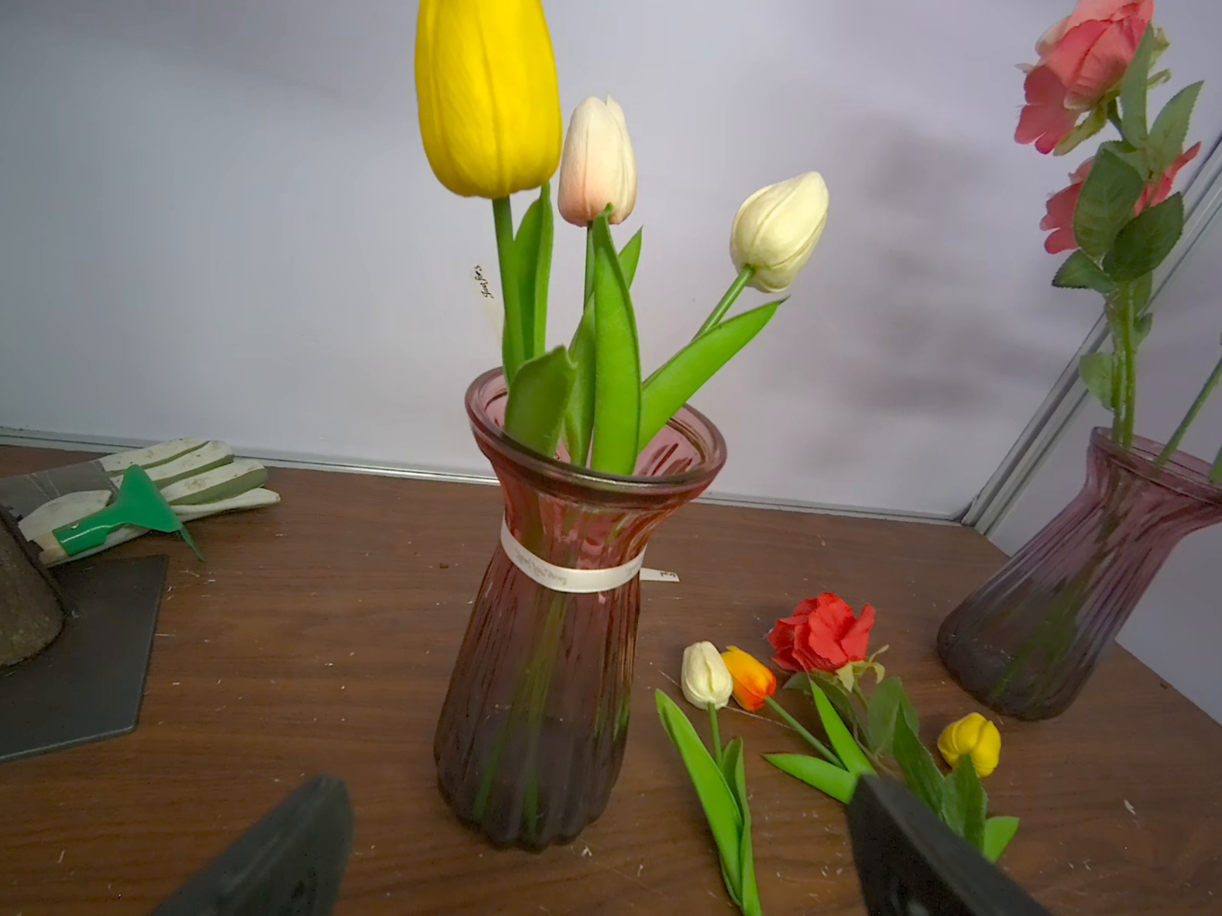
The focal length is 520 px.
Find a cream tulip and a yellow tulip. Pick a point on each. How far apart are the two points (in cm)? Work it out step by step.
Cream tulip: at (780, 217), depth: about 20.7 cm
Yellow tulip: at (486, 62), depth: about 11.7 cm
Offset in the image plane: about 9.9 cm
Depth offset = 20.7 - 11.7 = 9.0 cm
Distance = sqrt(offset in the image plane^2 + depth offset^2) = sqrt(9.9^2 + 9.0^2) = 13.4 cm
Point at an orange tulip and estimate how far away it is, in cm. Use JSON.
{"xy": [755, 685], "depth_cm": 37.5}
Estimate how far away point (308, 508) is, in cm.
44.9
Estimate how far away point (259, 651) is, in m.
0.330
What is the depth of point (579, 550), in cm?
19.1
